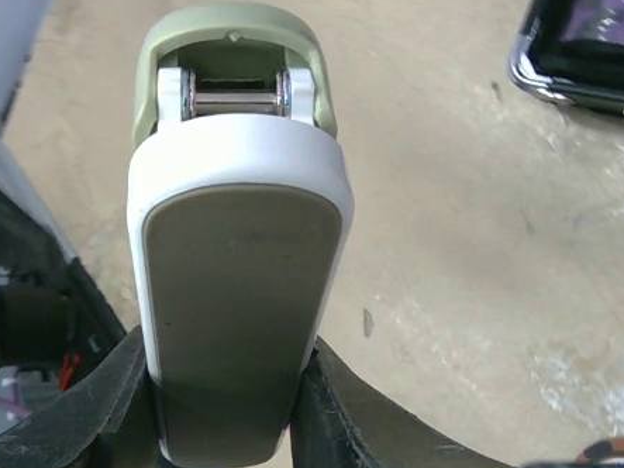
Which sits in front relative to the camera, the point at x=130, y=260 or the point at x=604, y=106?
The point at x=604, y=106
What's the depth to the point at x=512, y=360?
27.2 cm
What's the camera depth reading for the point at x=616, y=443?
24.4 cm
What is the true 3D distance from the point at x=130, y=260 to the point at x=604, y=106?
32.3 cm
